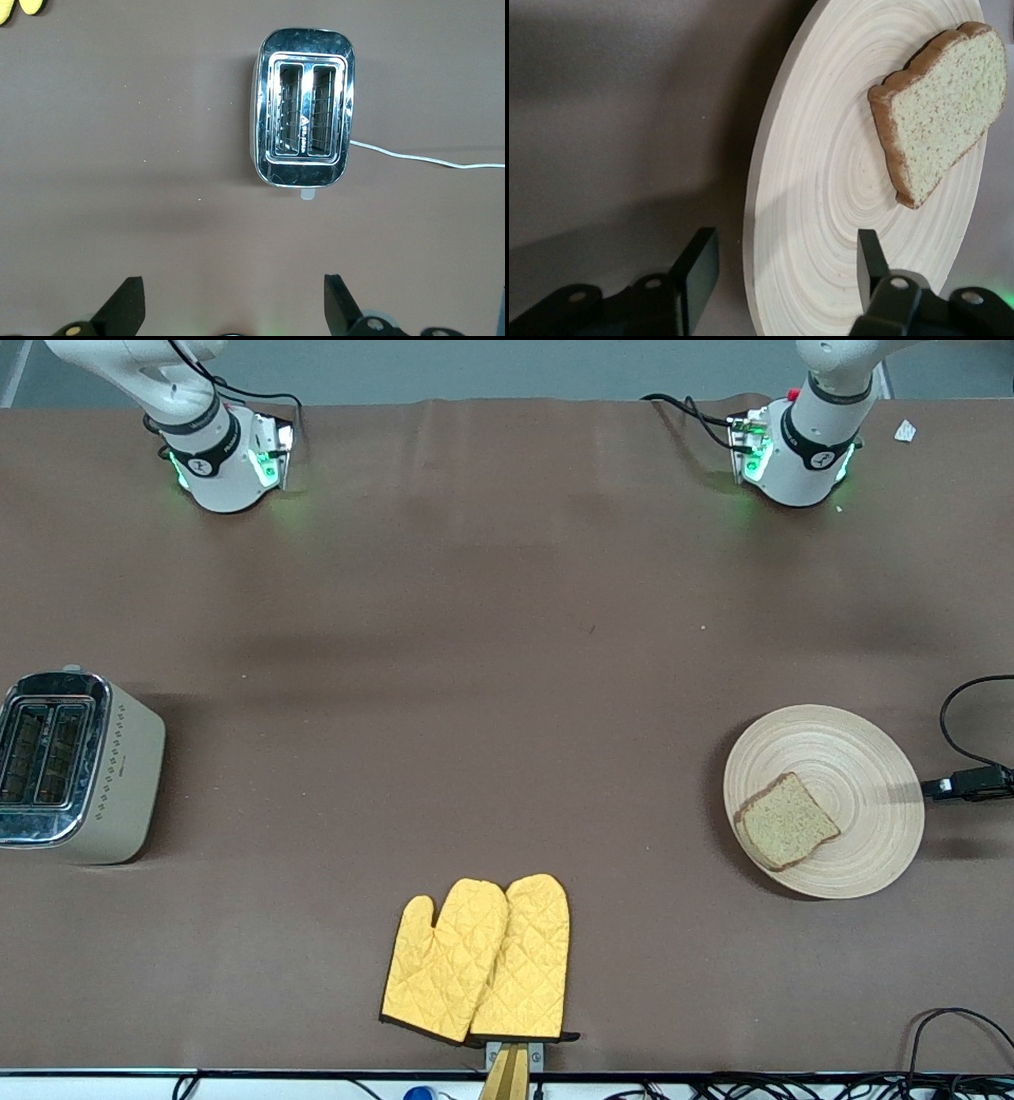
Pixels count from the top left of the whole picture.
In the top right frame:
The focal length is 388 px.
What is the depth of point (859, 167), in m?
0.285
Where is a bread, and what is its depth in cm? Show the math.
Position in the image: (941, 112)
Edge pixels: (885, 159), (996, 32)
Size in the image = sqrt((996 - 885)**2 + (159 - 32)**2) = 169 px
Actual size ~ 14.2 cm
Depth = focal length * actual size / size in the image = 388 * 14.2 / 169 = 32.6 cm
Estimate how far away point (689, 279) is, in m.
0.122
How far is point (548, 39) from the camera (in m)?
0.137
